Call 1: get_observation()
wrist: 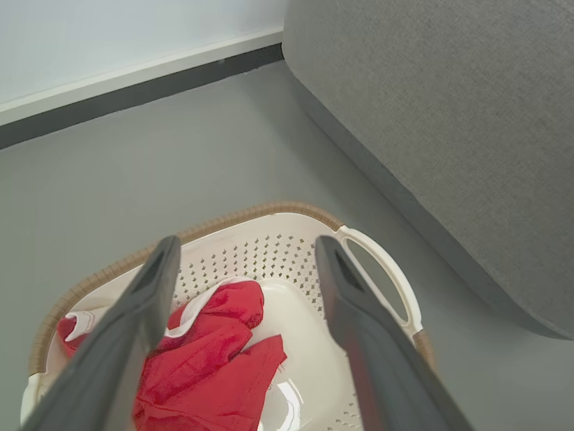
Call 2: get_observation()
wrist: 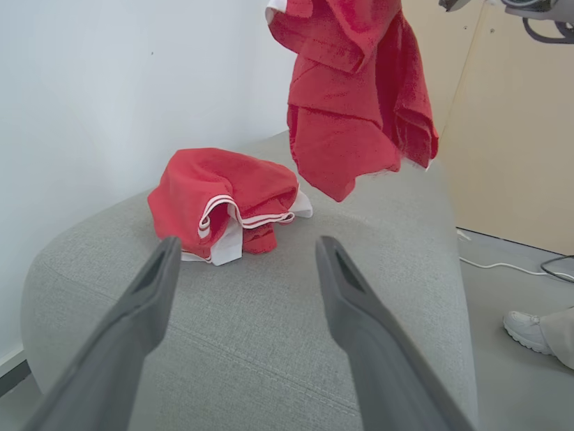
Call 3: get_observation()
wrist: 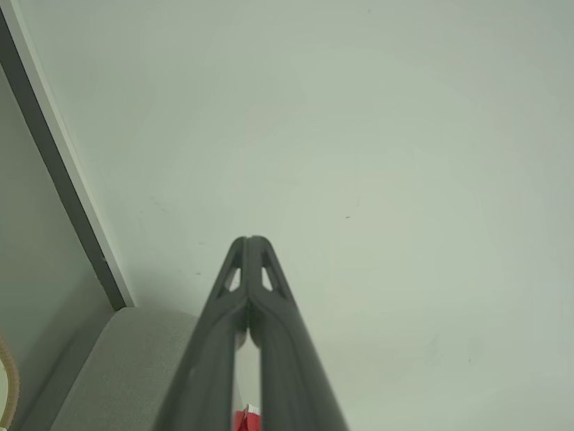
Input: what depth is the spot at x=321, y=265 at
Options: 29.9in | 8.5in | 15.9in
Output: 29.9in
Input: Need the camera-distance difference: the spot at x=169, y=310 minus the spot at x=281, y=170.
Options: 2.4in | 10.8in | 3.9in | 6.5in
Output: 6.5in
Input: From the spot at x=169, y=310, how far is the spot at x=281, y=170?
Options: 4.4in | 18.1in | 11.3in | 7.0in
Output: 18.1in
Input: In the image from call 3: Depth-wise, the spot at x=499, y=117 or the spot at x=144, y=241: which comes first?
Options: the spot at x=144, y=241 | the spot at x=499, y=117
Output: the spot at x=499, y=117
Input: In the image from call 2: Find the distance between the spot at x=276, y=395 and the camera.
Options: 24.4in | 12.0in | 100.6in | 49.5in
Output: 12.0in
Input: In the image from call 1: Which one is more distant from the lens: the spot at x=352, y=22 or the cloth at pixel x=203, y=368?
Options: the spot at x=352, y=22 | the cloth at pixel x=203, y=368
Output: the spot at x=352, y=22
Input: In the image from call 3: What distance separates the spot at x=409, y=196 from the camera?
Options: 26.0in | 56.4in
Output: 26.0in
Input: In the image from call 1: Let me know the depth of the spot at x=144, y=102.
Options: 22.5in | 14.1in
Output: 22.5in
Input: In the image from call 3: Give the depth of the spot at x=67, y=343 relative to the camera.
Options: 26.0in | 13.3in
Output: 26.0in
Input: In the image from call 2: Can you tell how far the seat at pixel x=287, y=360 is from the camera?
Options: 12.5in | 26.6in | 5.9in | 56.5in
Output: 12.5in
